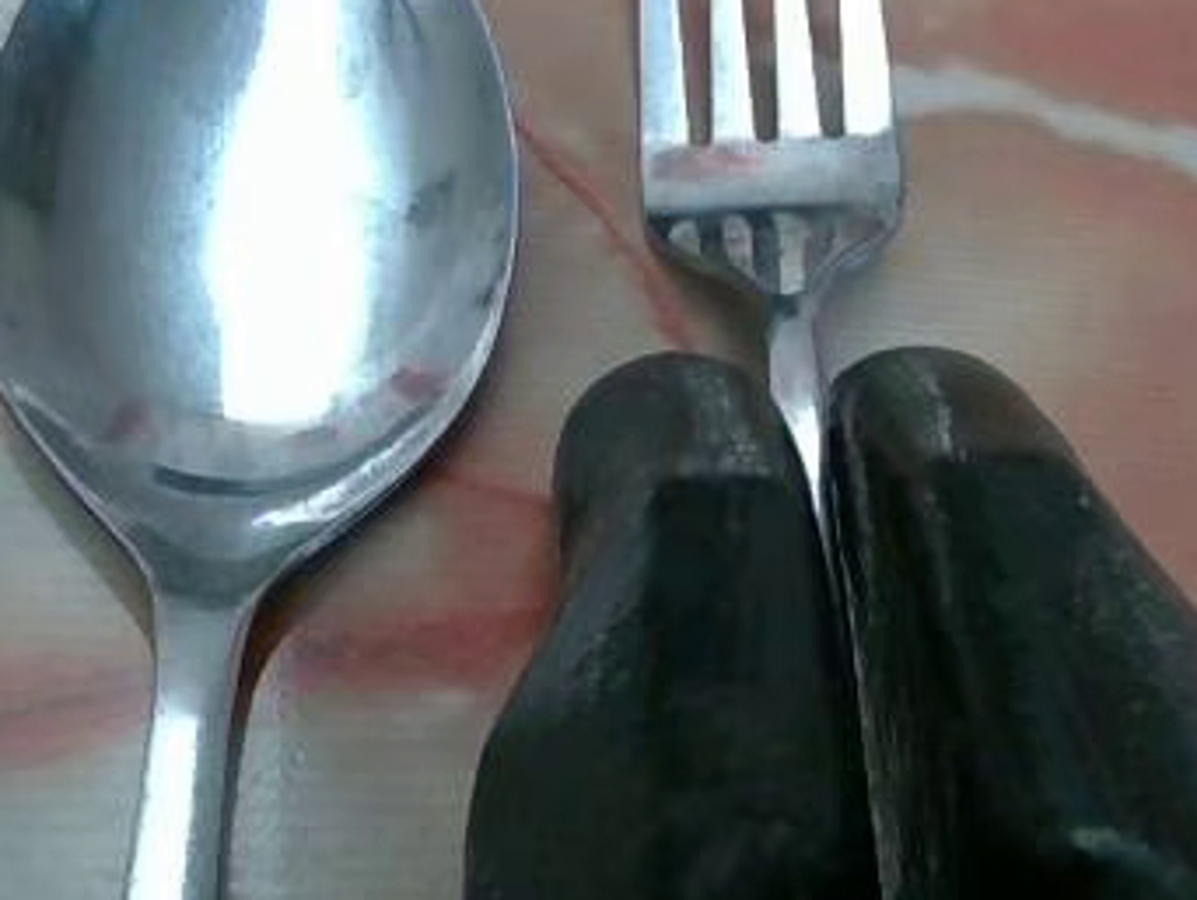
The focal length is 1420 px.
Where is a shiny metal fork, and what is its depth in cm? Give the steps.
Location: (778, 215)
Edges: (641, 158), (896, 148)
Span in the image = sqrt((896 - 641)^2 + (158 - 148)^2) = 255 px
Actual span ≈ 2.6 cm
Distance = focal length * actual span / span in the image = 1420 * 2.6 / 255 = 14.5 cm
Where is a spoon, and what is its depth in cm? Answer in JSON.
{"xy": [243, 208], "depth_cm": 12.0}
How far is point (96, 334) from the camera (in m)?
0.12
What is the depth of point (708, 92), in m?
0.15
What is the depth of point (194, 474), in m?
0.11
